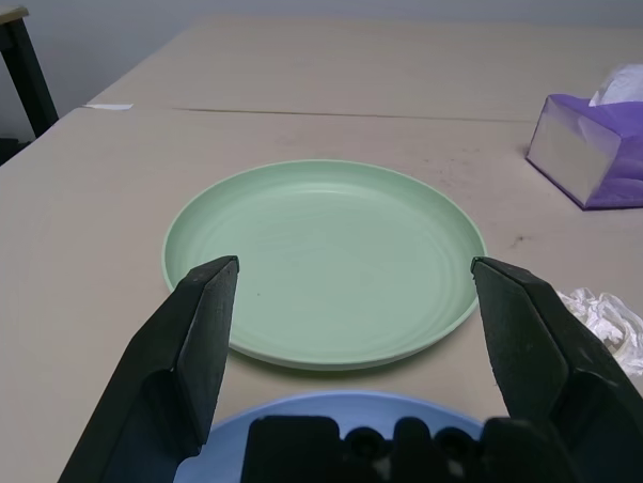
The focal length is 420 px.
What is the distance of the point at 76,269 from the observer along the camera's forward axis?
0.26 meters

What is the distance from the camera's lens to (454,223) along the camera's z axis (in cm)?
27.6

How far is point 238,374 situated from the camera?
20.0 cm

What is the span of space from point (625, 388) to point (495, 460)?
0.03 m

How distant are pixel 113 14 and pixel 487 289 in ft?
5.38

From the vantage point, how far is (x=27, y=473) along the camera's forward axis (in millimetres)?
161

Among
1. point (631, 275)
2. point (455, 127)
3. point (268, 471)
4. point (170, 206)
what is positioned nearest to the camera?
point (268, 471)

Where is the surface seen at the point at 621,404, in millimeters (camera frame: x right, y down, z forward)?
(51, 28, 69)

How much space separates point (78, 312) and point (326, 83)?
1.463 ft

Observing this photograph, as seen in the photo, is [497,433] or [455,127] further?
[455,127]

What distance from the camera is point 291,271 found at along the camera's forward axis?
0.841ft

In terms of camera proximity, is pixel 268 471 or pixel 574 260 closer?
pixel 268 471

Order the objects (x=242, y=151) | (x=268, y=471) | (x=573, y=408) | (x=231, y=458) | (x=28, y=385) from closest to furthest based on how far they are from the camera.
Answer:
1. (x=268, y=471)
2. (x=573, y=408)
3. (x=231, y=458)
4. (x=28, y=385)
5. (x=242, y=151)

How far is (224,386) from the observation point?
0.638 feet

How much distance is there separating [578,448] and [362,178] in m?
0.26

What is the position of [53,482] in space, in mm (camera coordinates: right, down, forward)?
(-102, 92, 158)

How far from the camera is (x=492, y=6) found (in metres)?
1.21

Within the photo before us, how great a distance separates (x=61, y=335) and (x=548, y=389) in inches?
8.87

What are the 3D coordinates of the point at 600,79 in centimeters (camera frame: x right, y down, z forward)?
(41.1, -23.9, 60.9)

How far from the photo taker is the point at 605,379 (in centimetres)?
7.3

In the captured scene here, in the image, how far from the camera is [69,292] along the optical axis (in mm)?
241

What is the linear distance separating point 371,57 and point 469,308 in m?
0.58

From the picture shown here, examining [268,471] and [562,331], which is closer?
[268,471]
